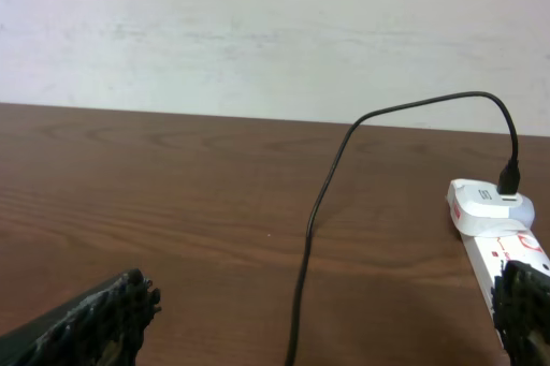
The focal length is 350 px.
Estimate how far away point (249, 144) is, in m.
0.544
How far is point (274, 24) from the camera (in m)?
0.549
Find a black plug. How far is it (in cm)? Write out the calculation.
Position in the image: (508, 181)
Opposite edges: (506, 194), (513, 160)
Size in the image = √((513 − 506)² + (194 − 160)²) = 35 px
Real size ≈ 3.3 cm
Distance = focal length × real size ÷ size in the image = 350 × 3.3 ÷ 35 = 33.0 cm
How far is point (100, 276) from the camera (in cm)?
31.5
